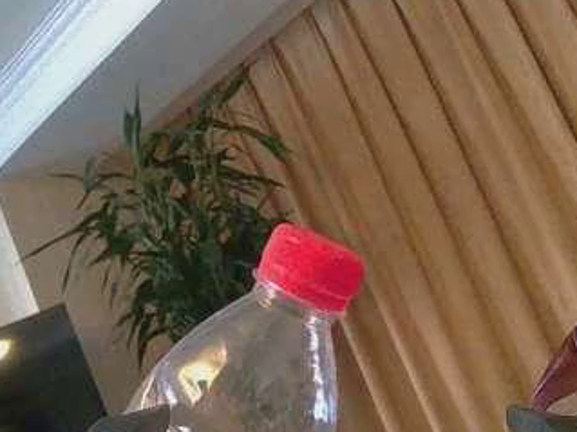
Would the plant at pixel (179, 205) be more than 3ft from the camera in this shot? Yes or no? Yes.
Tell me how far into the scene the spot at pixel (127, 380) sits, measured from the camera. Round it. Tell me briefly. Depth: 9ft.
Depth to the spot at pixel (492, 20), please. Round it. Answer in a sentence. It's about 8ft away.
What distance separates the spot at pixel (357, 127) from the camera? Round it. Tell me briefly. Roughly 9ft.
Tell which is farther away: the spot at pixel (509, 176) or the spot at pixel (359, 371). Answer in a sentence. The more distant is the spot at pixel (359, 371).
Find the depth of the spot at pixel (387, 304). Round it. Answer in a sentence. The depth is 9ft.
Depth reading at the spot at pixel (359, 24)? Round it. Tell me briefly. Depth: 9ft.
